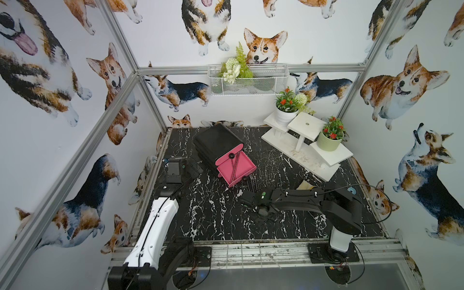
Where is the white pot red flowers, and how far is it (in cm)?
(288, 104), 92.1 cm
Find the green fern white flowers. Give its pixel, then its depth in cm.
(232, 68), 81.1 cm
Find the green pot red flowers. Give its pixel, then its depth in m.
(330, 138), 0.833 m
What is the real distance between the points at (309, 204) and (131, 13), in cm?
100.7
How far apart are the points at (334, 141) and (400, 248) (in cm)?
53.1
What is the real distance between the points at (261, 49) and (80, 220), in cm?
100.6
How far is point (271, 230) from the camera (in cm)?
82.2
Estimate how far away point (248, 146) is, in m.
1.134
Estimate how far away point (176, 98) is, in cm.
109.6
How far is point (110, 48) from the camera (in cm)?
77.4
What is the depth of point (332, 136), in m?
0.828
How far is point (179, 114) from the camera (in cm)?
118.9
